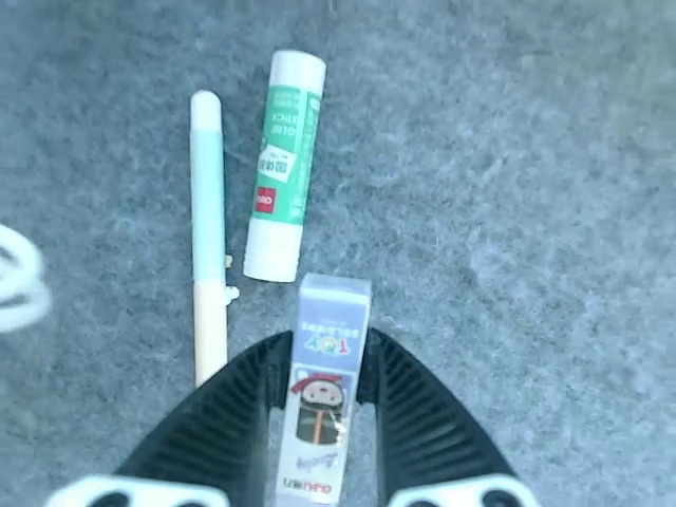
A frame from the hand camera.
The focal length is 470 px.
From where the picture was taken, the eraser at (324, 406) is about 11 cm away.
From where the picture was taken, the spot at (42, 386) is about 20 cm away.
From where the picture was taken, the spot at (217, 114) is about 18 cm away.
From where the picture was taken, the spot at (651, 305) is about 18 cm away.
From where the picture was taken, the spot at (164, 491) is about 7 cm away.
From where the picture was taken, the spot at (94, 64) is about 19 cm away.
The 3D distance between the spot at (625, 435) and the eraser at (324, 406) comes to 14 cm.
